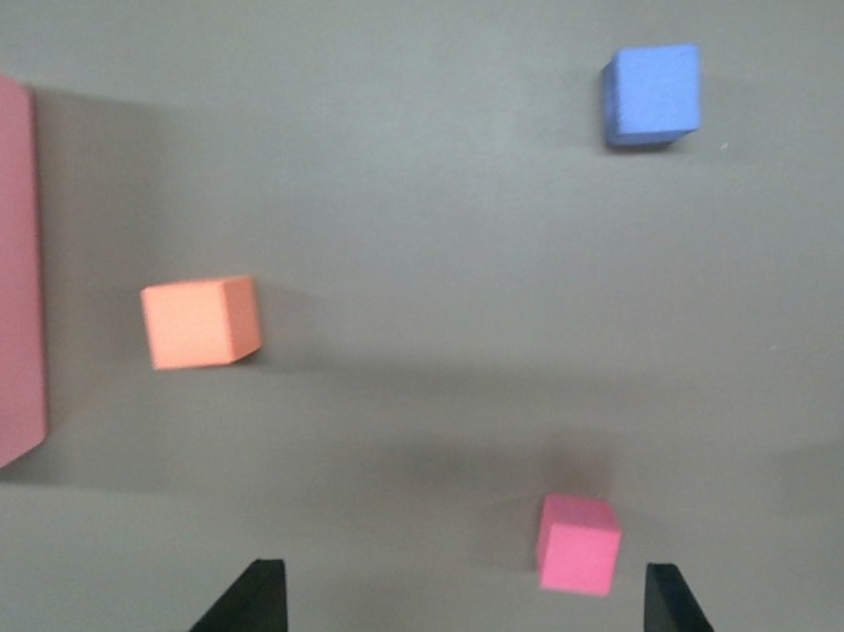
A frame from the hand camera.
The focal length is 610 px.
Camera frame question: should the TCP go up or down to point at the blue block at (649, 80)? Reply in plain English.
Answer: In my own camera frame, to point at the blue block at (649, 80) I have to go up.
Camera-to-blue block at (649, 80) range? Reply in plain English.
Answer: Looking through the camera, the blue block at (649, 80) is about 432 mm away.
lateral offset of the blue block at (649, 80) from the gripper fingers? Reply in plain English.
Answer: Laterally, the blue block at (649, 80) lies away from the gripper tips by 112 mm to the right.
